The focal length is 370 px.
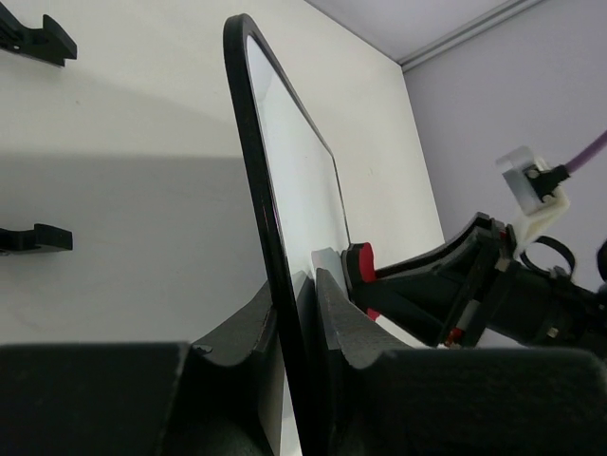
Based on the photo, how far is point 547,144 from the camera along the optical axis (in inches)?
31.27

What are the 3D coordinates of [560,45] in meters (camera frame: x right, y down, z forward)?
(0.536, -0.397, 0.774)

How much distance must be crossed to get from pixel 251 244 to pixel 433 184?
0.674 metres

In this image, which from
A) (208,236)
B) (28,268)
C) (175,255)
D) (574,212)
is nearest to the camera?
(28,268)

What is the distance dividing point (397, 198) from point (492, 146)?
32.0cm

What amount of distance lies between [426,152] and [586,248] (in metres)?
0.406

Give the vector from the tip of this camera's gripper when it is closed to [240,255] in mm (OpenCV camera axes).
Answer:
(-65, 4, 232)

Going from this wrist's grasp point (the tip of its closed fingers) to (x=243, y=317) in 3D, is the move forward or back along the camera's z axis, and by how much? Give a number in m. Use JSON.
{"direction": "back", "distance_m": 0.054}

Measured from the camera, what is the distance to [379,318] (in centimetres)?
55.5

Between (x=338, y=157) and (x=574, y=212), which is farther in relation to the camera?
(x=574, y=212)

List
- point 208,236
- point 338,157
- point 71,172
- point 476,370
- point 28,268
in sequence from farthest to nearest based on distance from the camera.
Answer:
point 338,157
point 208,236
point 71,172
point 28,268
point 476,370

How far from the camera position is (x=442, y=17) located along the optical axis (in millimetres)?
805

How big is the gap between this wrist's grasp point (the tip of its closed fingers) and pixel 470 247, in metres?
0.175

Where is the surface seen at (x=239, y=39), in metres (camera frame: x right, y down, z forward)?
(-0.018, -0.054, 0.103)

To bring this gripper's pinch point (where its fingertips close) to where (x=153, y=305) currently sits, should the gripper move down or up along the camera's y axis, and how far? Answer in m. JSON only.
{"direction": "down", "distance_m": 0.041}

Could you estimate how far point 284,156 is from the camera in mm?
132

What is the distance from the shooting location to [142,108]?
33.5cm

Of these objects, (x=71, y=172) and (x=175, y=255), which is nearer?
(x=71, y=172)

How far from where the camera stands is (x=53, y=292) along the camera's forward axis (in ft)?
0.822

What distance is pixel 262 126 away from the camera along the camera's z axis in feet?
0.343

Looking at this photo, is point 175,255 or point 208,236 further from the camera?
point 208,236

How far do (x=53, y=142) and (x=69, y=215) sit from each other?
0.056 m

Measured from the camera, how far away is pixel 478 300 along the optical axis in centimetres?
28.0

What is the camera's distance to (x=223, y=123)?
40.7 centimetres

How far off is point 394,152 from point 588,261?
460mm

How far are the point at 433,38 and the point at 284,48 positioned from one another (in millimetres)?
522

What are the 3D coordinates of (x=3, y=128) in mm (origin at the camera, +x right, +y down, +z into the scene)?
(-206, -72, 251)
